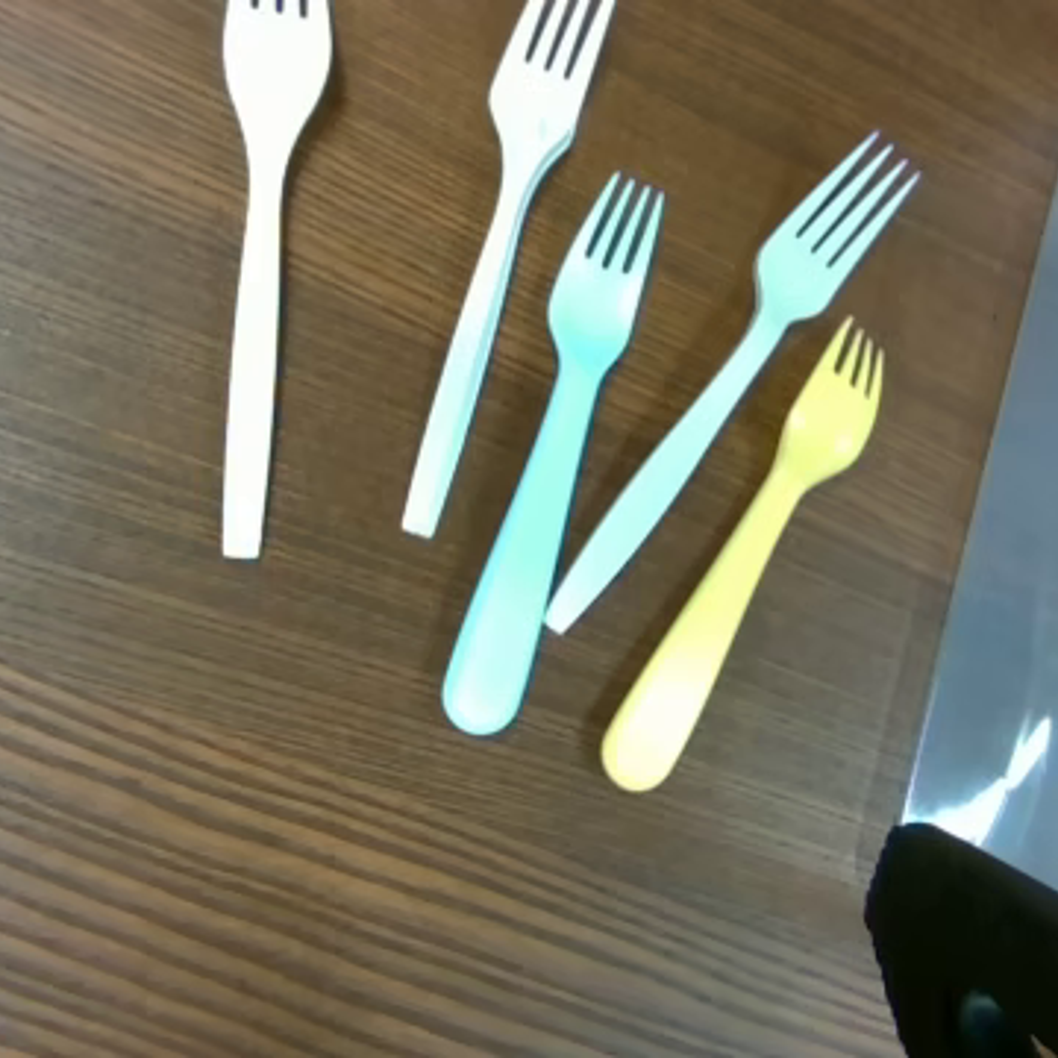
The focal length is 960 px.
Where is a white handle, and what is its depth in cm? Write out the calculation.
Position in the image: (465, 368)
Edges: (411, 529), (528, 157)
Size in pixels = √((528 − 411)² + (529 − 157)²) = 390 px
True size ≈ 11.1 cm
Distance from the camera = focal length × true size / size in pixels = 960 × 11.1 / 390 = 27.3 cm
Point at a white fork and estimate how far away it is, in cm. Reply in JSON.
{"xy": [283, 92], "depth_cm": 24.7}
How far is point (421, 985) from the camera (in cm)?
25.2
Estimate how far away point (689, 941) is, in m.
0.272
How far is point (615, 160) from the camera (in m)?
0.284
